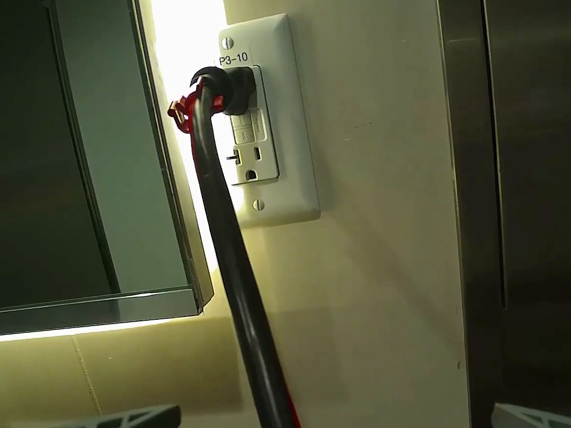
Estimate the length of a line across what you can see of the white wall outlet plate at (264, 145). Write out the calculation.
True size: about 12.1 cm
Edge pixels: (242, 23), (276, 224)
Apparent size = sqrt((276 - 242)^2 + (224 - 23)^2) = 204 px
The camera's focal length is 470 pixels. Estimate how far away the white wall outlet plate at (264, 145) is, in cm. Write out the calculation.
Depth = focal length * true size / apparent size = 470 * 12.1 / 204 = 27.9 cm
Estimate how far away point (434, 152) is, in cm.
28.5
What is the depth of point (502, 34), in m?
0.258
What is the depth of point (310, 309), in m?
0.322
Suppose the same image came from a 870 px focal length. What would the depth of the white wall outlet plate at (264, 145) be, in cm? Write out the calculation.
Depth = focal length * true size / apparent size = 870 * 12.1 / 204 = 51.6 cm
